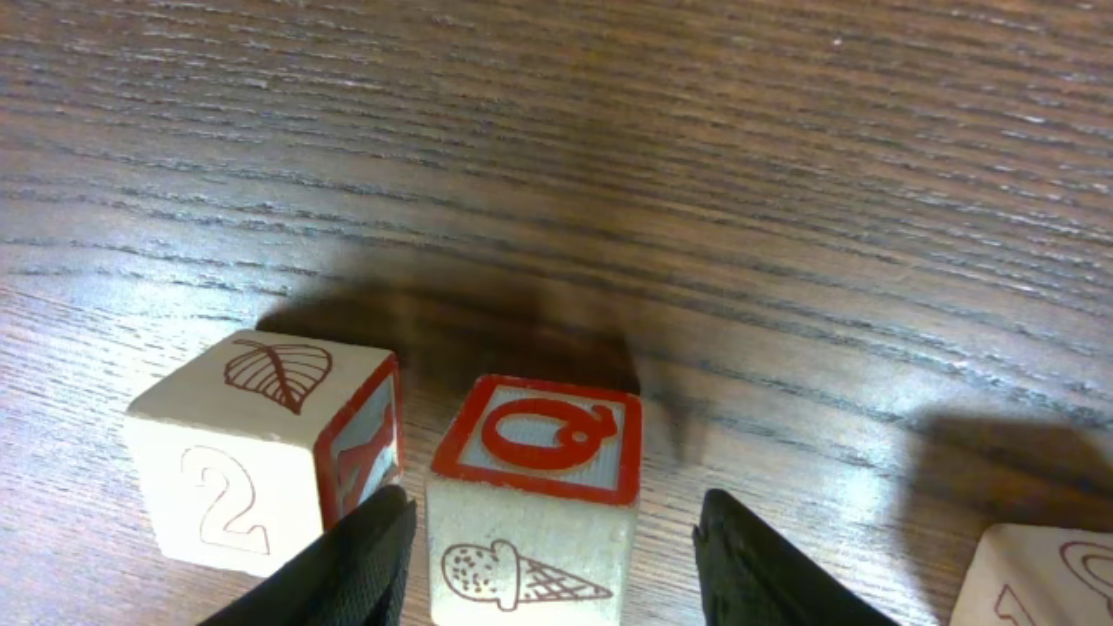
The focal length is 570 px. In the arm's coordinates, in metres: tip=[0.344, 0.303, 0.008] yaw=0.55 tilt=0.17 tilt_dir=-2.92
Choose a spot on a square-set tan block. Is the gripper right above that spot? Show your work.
Square-set tan block: pixel (265, 432)
Spot straight below the gripper: (550, 518)
Gap right in the picture ≈ -0.040 m
Gap up in the picture ≈ 0.021 m
Picture right, in the arm's axes = (cos(yaw), sin(yaw)) = (cos(0.55), sin(0.55)) = (0.853, 0.523)
Picture up, in the arm's axes = (-sin(yaw), cos(yaw)) = (-0.523, 0.853)
Move = gap right * picture right + gap up * picture up = -0.040 * (0.853, 0.523) + 0.021 * (-0.523, 0.853) = (-0.045, -0.003) m
New position = tip + move = (0.344, 0.303) + (-0.045, -0.003) = (0.299, 0.300) m
Distance to move = sqrt((-0.045)^2 + (-0.003)^2) = 0.045 m
Lined up (within 0.02 m)? 0.045 >= 0.02, so no
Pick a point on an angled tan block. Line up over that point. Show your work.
Angled tan block: pixel (1037, 583)
Spot straight below the gripper: (550, 518)
Gap right in the picture ≈ 0.078 m
Gap up in the picture ≈ -0.006 m
Picture right, in the arm's axes = (cos(yaw), sin(yaw)) = (cos(0.55), sin(0.55)) = (0.853, 0.523)
Picture up, in the arm's axes = (-sin(yaw), cos(yaw)) = (-0.523, 0.853)
Move = gap right * picture right + gap up * picture up = 0.078 * (0.853, 0.523) + (-0.006) * (-0.523, 0.853) = (0.070, 0.036) m
New position = tip + move = (0.344, 0.303) + (0.070, 0.036) = (0.414, 0.339) m
Distance to move = sqrt(0.070^2 + 0.036^2) = 0.079 m
Lined up already (within 0.02 m)? 0.079 >= 0.02, so no
